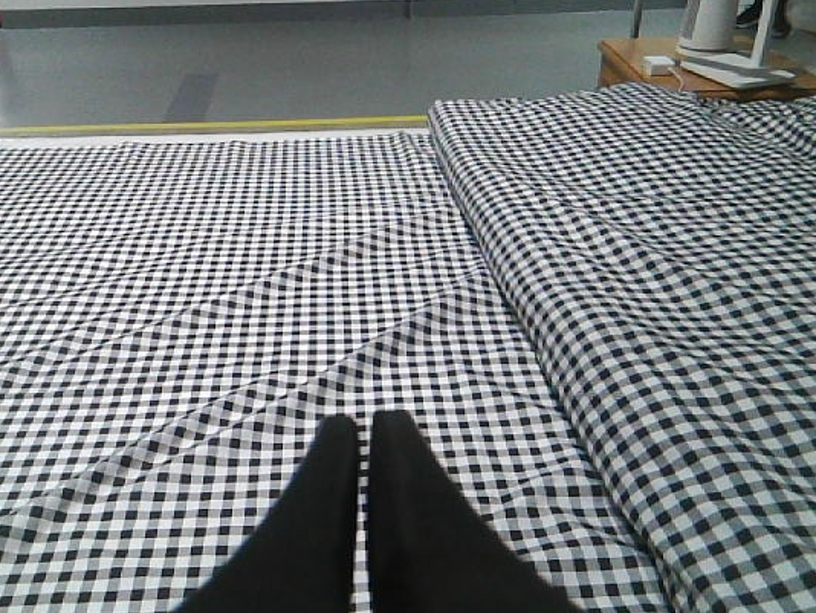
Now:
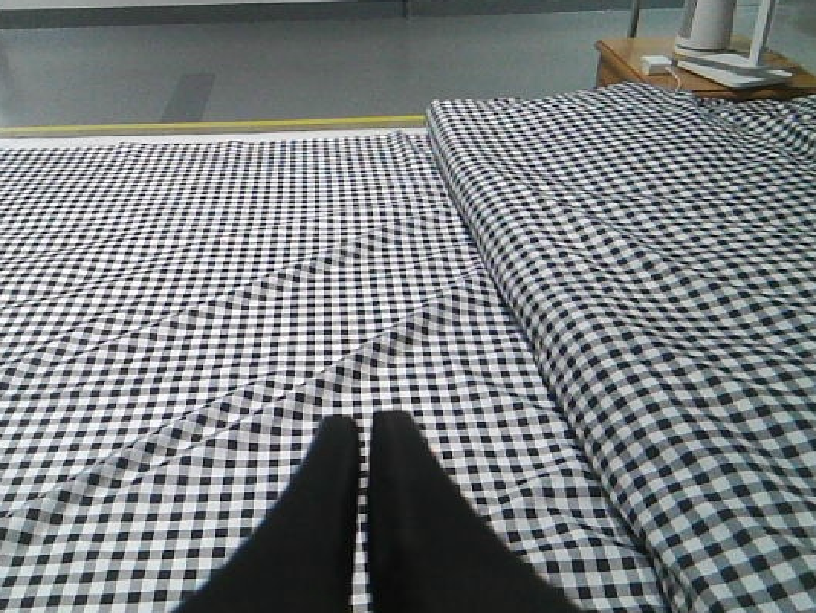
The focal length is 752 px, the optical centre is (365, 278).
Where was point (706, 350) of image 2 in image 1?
[708, 350]
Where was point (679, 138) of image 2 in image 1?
[681, 138]
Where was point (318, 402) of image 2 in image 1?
[321, 401]
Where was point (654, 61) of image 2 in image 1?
[656, 62]
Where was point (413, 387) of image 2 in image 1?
[415, 386]
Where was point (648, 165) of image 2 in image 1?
[651, 165]
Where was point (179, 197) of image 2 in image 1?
[182, 197]
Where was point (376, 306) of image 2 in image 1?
[379, 305]
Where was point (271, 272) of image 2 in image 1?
[273, 272]
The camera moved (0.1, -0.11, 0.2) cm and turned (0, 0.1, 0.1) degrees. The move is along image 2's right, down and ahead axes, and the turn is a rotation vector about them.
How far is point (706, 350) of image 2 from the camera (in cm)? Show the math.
Same point in image 1: (708, 350)
Lens distortion: small
Without the rotation = (708, 350) rotated by (0, -0.1, -0.1) degrees = (707, 349)
Shift in x = 707 - 706 = 1 px, too small to triangulate
Depth by eye ≈ 71.7 cm
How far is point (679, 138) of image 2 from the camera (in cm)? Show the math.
Same point in image 1: (681, 138)
Lens distortion: small
Without the rotation = (681, 138) rotated by (0, -0.1, -0.1) degrees = (679, 138)
Shift in x = 679 - 679 = 0 px, too small to triangulate
Depth by eye ≈ 116.9 cm
